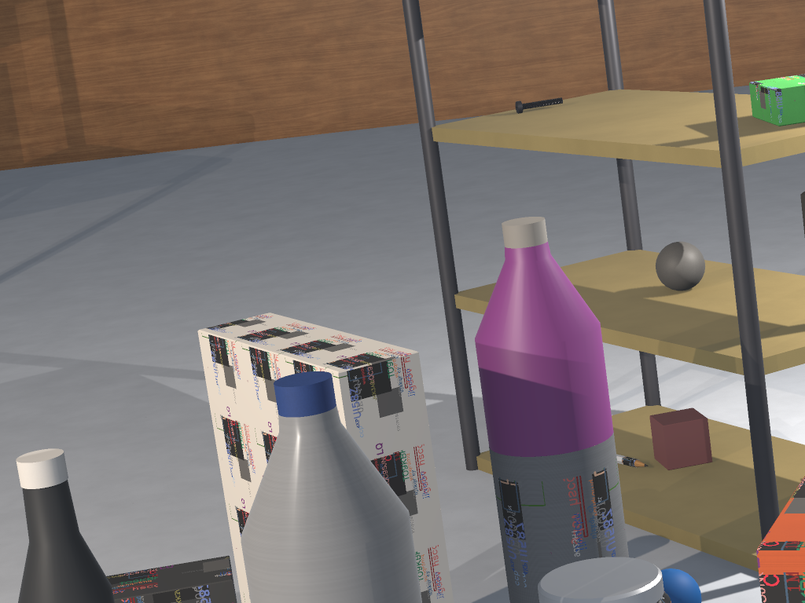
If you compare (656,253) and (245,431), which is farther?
(656,253)

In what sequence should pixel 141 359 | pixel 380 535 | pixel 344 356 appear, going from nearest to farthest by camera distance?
pixel 380 535 < pixel 344 356 < pixel 141 359

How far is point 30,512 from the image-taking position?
130.1 cm

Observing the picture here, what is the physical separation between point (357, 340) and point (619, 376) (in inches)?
40.79

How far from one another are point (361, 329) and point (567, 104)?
0.79m

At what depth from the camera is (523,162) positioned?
154.75 inches

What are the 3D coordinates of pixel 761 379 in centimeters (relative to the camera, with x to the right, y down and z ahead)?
(26.4, 5.8, 153.4)

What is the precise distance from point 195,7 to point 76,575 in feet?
12.01

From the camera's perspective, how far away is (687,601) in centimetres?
148.0

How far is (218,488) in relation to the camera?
202.5cm

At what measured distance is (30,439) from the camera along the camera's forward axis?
232.8 centimetres

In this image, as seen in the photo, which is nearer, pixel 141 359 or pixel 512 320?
pixel 512 320

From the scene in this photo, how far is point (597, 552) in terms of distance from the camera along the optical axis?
1.44 meters

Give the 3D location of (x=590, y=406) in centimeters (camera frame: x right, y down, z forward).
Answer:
(12.9, 7.2, 142.5)

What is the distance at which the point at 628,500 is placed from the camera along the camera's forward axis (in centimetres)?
176.7

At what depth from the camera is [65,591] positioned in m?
1.30

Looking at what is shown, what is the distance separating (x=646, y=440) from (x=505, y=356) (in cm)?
55.1
